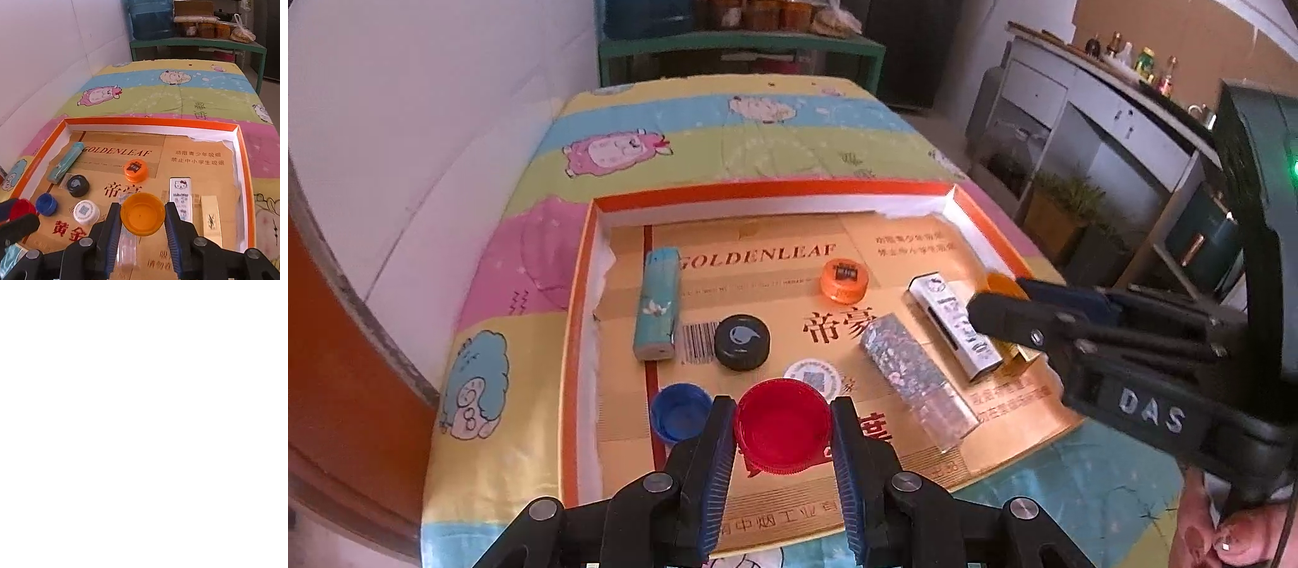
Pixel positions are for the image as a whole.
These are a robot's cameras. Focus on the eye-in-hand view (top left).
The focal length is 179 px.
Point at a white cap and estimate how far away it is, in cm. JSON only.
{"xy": [86, 212], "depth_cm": 19.2}
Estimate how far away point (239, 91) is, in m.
0.367
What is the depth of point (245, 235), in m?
0.149
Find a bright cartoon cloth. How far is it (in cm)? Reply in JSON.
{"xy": [175, 89], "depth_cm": 39.3}
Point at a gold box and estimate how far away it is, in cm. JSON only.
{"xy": [210, 217], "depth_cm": 16.6}
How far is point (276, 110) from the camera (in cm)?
114.6
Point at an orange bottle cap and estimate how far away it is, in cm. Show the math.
Pixel: (143, 217)
Endpoints: (142, 192), (142, 236)
Size in pixels = 236 - 192 = 44 px
Physical size ≈ 3.0 cm
Depth = focal length · physical size / size in pixels = 179 · 3.0 / 44 = 12.2 cm
